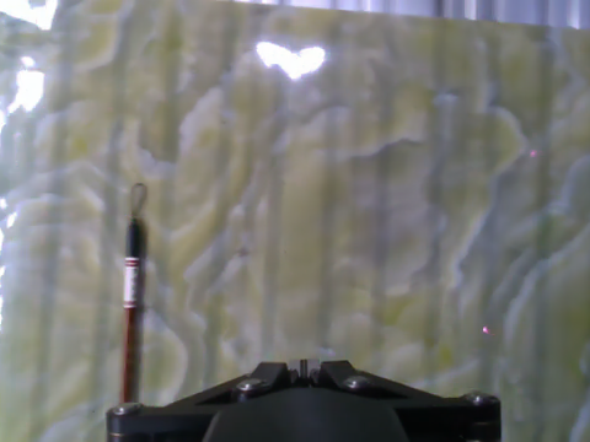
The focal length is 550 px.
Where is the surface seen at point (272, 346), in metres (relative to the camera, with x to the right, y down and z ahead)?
(-0.017, 0.092, 0.407)

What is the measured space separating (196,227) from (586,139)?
301 mm

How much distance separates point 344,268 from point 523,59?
8.23 inches

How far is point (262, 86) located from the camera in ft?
1.370

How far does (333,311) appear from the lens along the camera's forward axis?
408mm

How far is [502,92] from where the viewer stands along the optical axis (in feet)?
1.365

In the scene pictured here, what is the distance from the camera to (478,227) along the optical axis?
411mm

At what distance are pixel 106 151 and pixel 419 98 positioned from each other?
0.777 ft

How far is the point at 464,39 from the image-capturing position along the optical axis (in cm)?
41.8

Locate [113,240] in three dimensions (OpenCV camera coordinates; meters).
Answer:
(-0.132, 0.014, 0.412)

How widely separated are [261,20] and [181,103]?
0.087m

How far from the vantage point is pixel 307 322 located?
1.338 feet

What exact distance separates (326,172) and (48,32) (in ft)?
0.760

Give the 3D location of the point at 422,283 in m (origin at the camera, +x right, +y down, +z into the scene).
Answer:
(0.094, 0.046, 0.409)

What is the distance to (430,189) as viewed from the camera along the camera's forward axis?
41.2cm

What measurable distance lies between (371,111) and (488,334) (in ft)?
0.615

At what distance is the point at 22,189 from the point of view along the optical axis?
415 mm

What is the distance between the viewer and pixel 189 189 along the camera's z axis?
16.29 inches
